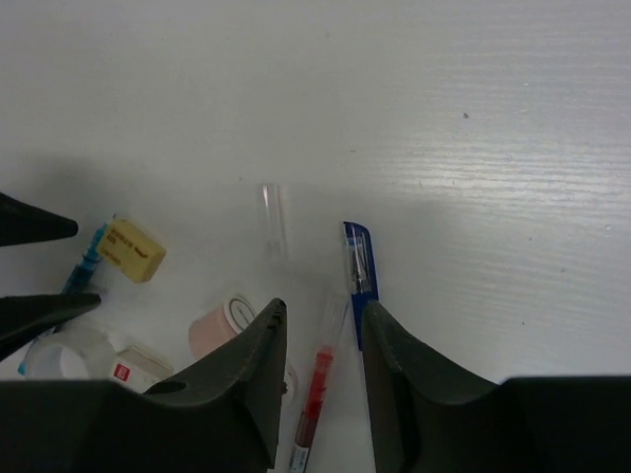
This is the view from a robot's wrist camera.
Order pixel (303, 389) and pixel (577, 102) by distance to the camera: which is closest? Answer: pixel (577, 102)
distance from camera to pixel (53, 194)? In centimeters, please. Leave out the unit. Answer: 25.3
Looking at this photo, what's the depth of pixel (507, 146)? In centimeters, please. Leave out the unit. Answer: 18.9
